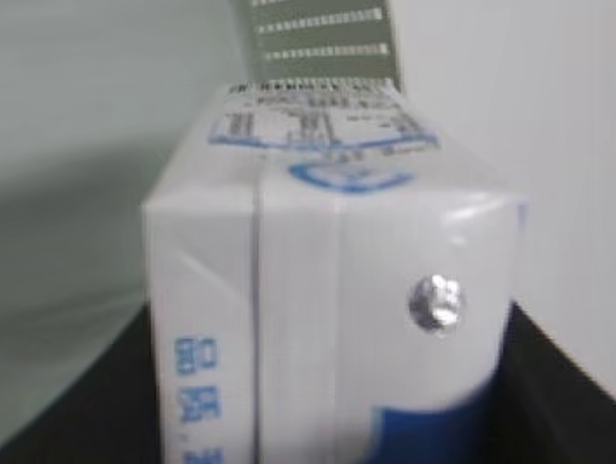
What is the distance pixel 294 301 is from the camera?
0.086 meters

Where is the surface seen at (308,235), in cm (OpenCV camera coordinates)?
(0.0, 0.0, 8.3)

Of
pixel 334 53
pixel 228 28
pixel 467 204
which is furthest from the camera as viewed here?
pixel 228 28

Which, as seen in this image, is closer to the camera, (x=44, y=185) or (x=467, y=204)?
(x=467, y=204)

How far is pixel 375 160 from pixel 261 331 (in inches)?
0.91

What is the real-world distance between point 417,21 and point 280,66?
0.248 feet

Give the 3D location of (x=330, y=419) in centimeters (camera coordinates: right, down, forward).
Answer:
(0.2, 2.0, 9.2)

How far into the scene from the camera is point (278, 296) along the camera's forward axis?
86 millimetres

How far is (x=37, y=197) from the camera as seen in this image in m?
0.307

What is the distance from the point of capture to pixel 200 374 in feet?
0.294

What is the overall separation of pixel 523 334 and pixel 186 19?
0.248m

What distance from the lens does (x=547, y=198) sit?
0.396 meters

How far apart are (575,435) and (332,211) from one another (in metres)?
0.031

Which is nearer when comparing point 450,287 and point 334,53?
point 450,287

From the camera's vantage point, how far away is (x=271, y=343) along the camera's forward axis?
88 millimetres

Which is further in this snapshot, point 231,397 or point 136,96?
point 136,96

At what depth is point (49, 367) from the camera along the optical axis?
0.317 meters

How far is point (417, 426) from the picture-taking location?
0.303ft

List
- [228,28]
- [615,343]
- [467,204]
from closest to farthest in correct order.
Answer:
[467,204], [228,28], [615,343]

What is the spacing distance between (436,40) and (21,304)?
0.655 ft

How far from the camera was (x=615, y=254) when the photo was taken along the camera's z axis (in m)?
0.419

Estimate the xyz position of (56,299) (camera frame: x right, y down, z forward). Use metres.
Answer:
(-0.091, 0.024, 0.316)
